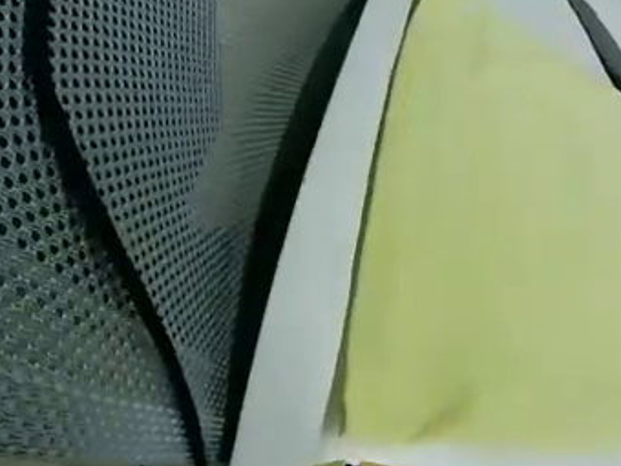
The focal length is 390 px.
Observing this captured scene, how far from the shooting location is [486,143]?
8.13 inches

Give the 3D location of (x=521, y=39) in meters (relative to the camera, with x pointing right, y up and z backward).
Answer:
(0.185, 0.189, -0.288)

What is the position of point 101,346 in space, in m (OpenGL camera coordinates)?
(-0.050, -0.025, -0.079)

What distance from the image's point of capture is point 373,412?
0.132 meters

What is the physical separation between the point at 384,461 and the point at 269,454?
0.144 feet

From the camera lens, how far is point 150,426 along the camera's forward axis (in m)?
0.095

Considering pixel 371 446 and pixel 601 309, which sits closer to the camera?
pixel 371 446

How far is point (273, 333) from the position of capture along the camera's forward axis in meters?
0.138

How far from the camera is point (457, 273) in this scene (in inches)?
6.49

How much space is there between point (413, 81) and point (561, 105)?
14.2 centimetres

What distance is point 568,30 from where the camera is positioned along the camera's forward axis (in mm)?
354

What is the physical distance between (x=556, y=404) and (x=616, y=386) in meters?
0.057

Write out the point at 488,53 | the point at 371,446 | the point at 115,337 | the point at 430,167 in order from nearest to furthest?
the point at 115,337 → the point at 371,446 → the point at 430,167 → the point at 488,53

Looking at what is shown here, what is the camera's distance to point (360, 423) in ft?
0.425

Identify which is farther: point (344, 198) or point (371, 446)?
point (344, 198)

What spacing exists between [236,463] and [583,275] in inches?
8.10

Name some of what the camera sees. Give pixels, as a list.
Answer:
- black cable (145,302)

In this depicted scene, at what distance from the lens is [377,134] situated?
0.193 metres
